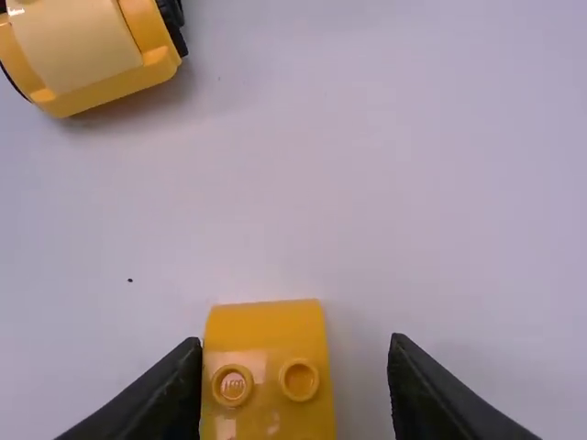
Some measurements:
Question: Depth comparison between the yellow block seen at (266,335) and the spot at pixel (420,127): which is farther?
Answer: the spot at pixel (420,127)

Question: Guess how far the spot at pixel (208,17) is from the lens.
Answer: 175 mm

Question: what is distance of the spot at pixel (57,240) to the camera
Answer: 126 mm

